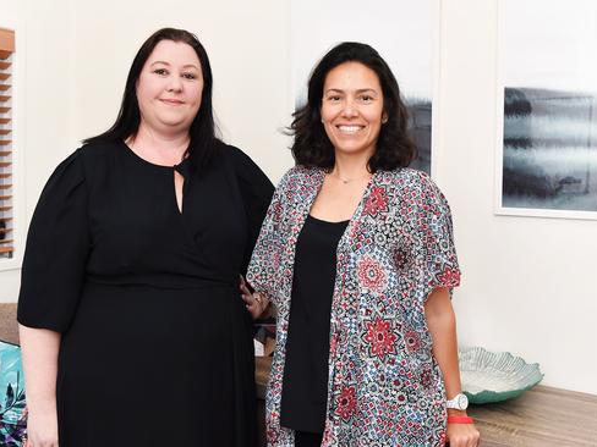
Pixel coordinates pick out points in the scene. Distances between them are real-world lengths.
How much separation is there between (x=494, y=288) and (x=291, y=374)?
907mm

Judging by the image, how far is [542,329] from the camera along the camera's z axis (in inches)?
82.5

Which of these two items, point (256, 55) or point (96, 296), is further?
point (256, 55)

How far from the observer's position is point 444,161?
2238mm

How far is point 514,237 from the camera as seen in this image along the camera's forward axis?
212 centimetres

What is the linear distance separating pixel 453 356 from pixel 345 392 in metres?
0.26

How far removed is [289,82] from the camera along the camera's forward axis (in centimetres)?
257

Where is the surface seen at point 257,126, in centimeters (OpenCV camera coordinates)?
(-15, -37, 263)

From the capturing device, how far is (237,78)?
2654 millimetres

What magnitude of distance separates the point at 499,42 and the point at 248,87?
0.96 m

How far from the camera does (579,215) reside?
1.99 metres

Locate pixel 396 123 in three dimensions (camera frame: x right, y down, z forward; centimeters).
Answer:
(22, -23, 157)

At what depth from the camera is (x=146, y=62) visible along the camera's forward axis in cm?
170

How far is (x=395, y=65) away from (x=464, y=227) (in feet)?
1.94

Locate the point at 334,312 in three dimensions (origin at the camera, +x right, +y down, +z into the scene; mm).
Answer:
(76, 185, 1452)

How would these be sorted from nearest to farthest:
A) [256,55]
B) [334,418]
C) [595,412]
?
[334,418] < [595,412] < [256,55]

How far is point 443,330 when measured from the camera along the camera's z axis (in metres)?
1.52

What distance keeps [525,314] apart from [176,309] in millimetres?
1096

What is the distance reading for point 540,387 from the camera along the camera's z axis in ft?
6.83

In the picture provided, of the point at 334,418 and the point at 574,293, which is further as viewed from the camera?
the point at 574,293

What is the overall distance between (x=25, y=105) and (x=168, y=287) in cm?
143

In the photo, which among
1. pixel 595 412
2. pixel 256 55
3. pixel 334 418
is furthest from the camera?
pixel 256 55
